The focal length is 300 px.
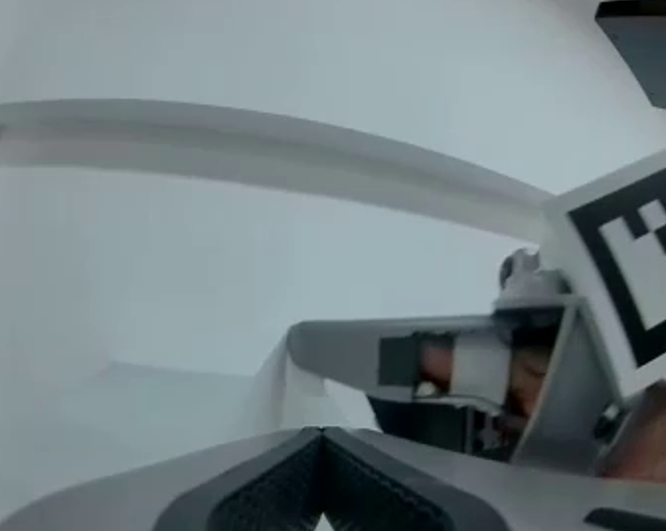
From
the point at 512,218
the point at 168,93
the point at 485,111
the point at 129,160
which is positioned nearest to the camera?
the point at 168,93

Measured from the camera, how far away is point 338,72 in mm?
783

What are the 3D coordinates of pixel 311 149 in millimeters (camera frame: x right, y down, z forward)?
(-65, -365, 899)

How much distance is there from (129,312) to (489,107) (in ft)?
4.375

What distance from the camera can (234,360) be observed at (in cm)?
80.3

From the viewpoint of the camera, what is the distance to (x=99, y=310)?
0.708m

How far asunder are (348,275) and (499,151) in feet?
2.195

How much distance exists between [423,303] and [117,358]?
3.176 ft

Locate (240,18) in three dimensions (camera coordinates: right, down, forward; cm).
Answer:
(-25.9, -72.4, 71.0)

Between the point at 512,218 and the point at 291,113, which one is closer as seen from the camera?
the point at 291,113

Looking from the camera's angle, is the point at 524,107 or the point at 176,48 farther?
the point at 524,107

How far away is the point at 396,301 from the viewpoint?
0.947m

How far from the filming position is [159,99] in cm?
64.5

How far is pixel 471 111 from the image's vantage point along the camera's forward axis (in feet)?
2.968

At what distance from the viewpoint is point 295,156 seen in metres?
0.889

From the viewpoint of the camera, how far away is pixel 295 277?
86.8 centimetres

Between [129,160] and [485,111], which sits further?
[485,111]

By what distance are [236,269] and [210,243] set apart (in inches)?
4.12

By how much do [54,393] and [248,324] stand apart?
657mm

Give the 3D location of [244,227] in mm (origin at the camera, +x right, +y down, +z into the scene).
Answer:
(-256, -111, 837)

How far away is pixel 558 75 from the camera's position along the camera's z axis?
3.513 ft

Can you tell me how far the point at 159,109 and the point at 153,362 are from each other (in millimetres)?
705

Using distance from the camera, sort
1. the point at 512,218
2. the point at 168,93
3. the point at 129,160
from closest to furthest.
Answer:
1. the point at 168,93
2. the point at 129,160
3. the point at 512,218
